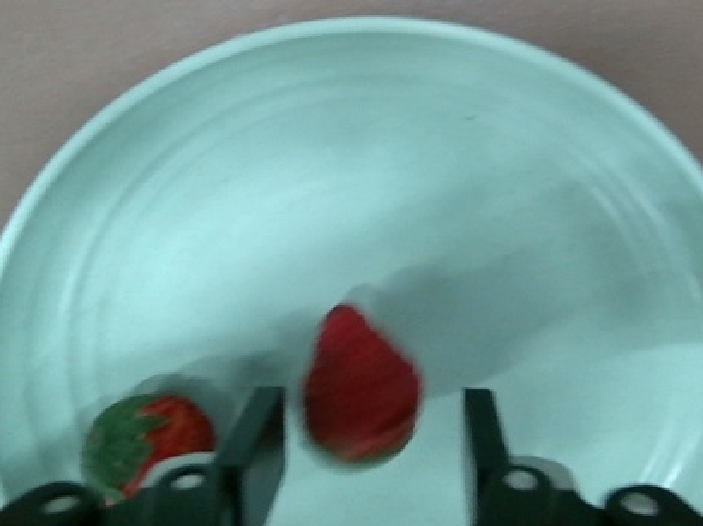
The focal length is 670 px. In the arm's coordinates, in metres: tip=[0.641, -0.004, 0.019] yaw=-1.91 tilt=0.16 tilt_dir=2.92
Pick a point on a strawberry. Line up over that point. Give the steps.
Strawberry: pixel (364, 389)
Where the gripper would land: (371, 424)
Offset right in the picture ≈ -0.001 m
Offset up in the picture ≈ 0.015 m
Picture right, in the arm's axes = (cos(yaw), sin(yaw)) = (cos(-1.91), sin(-1.91)) = (-0.333, -0.943)
Picture up, in the arm's axes = (-sin(yaw), cos(yaw)) = (0.943, -0.333)
Move = offset right × picture right + offset up × picture up = -0.001 × (-0.333, -0.943) + 0.015 × (0.943, -0.333) = (0.014, -0.004) m
Goal = tip + move = (0.641, -0.004) + (0.014, -0.004) = (0.655, -0.008) m
Distance to move = √(0.014² + (-0.004)²) = 0.015 m
Lined up already (within 0.02 m)? 0.015 < 0.02, so yes
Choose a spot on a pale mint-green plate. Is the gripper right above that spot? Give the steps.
Pale mint-green plate: pixel (439, 173)
Where the gripper would land: (371, 424)
Offset right in the picture ≈ 0.019 m
Offset up in the picture ≈ 0.059 m
Picture right, in the arm's axes = (cos(yaw), sin(yaw)) = (cos(-1.91), sin(-1.91)) = (-0.333, -0.943)
Picture up, in the arm's axes = (-sin(yaw), cos(yaw)) = (0.943, -0.333)
Move = offset right × picture right + offset up × picture up = 0.019 × (-0.333, -0.943) + 0.059 × (0.943, -0.333) = (0.049, -0.038) m
Goal = tip + move = (0.641, -0.004) + (0.049, -0.038) = (0.690, -0.042) m
Distance to move = √(0.049² + (-0.038)²) = 0.062 m
Lined up (within 0.02 m)? 0.062 ≥ 0.02, so no
